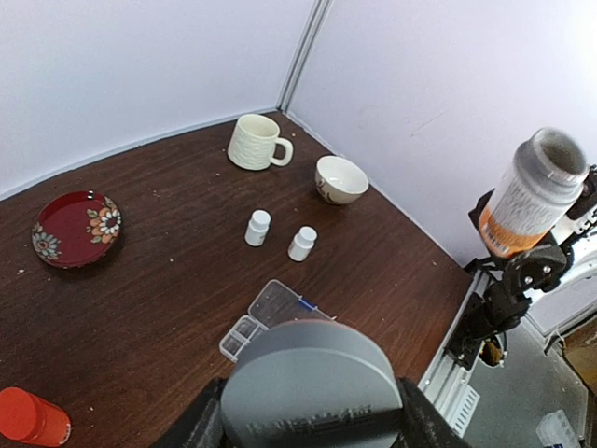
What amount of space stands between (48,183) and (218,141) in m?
0.387

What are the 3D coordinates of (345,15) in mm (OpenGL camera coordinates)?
(101, 570, -683)

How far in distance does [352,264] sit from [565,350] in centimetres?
68.2

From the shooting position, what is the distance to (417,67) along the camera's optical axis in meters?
0.637

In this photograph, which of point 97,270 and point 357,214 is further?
point 357,214

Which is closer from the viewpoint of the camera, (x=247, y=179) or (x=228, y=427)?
(x=228, y=427)

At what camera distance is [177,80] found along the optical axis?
58.2 centimetres

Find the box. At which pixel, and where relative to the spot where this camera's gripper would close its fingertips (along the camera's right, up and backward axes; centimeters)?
(272,308), offset (-5.1, -5.5, -35.3)

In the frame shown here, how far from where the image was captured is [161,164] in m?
0.577

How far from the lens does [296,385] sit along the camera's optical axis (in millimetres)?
72

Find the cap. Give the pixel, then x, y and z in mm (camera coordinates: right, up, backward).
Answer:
(312, 388), at (1, -39, -72)

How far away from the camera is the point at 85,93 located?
17.10 inches

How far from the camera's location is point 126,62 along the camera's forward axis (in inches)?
18.02

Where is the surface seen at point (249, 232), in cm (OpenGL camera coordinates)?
(-9.5, 0.1, -51.3)

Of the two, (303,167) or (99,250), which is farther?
(303,167)

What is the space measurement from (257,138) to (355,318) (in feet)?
1.261

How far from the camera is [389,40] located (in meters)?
0.648

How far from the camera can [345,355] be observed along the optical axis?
7.2cm

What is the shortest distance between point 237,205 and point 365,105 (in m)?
0.445
